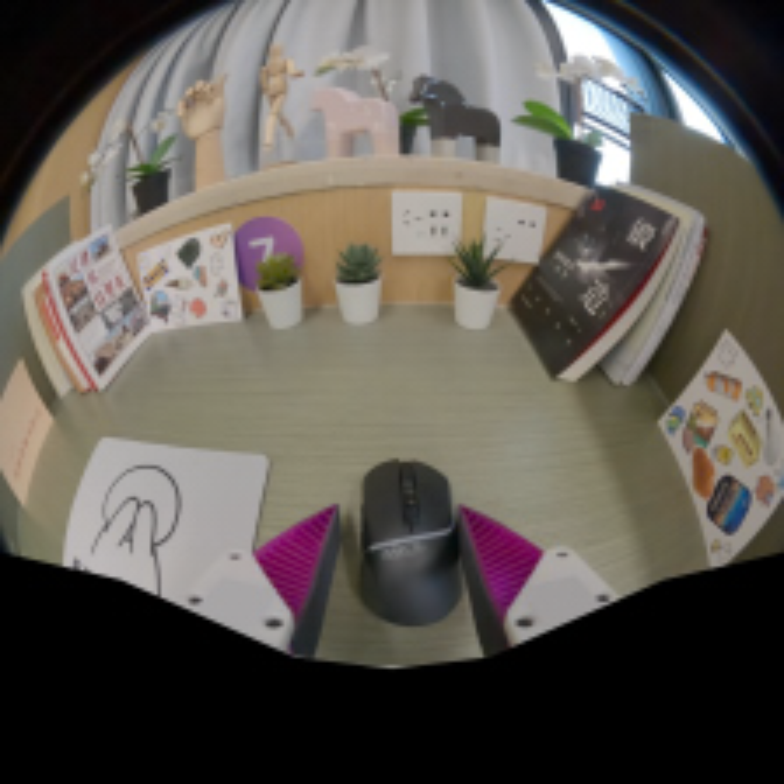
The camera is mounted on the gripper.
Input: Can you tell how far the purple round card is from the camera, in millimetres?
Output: 347 mm
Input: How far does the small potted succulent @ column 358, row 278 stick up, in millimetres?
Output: 89 mm
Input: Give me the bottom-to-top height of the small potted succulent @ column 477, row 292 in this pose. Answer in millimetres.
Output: 96 mm
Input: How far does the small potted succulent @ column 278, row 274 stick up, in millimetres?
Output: 90 mm
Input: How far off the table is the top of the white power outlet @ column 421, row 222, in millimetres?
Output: 149 mm
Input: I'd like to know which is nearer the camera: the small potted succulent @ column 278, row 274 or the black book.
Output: the black book
